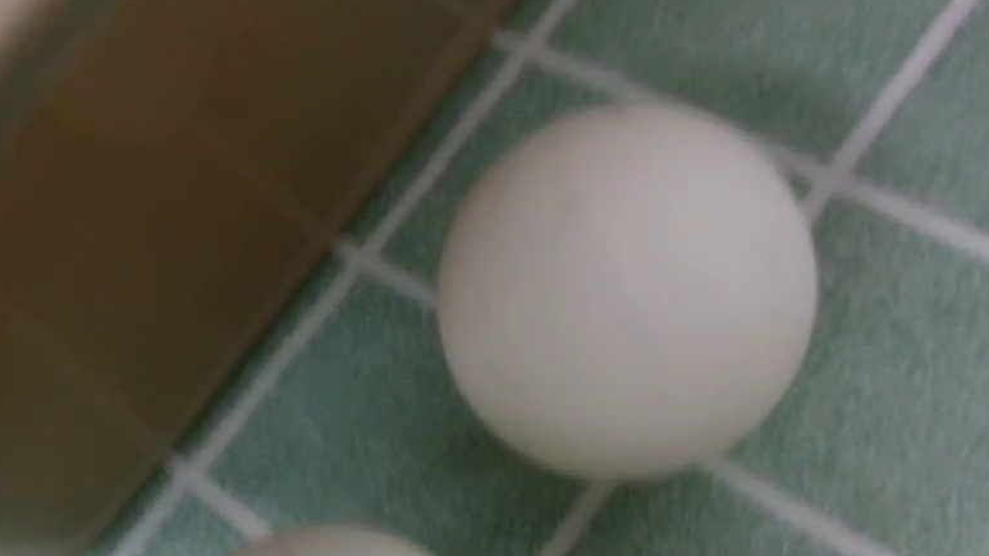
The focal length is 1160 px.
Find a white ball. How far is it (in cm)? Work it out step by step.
Pixel: (626, 285)
Opposite edges: (438, 291), (816, 291)
Apparent size = 816 - 438 = 378 px
Real size ≈ 3.5 cm
Depth = focal length × real size / apparent size = 1160 × 3.5 / 378 = 10.7 cm
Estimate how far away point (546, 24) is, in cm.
15.9
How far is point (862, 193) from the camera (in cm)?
13.6
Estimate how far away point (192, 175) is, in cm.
11.4
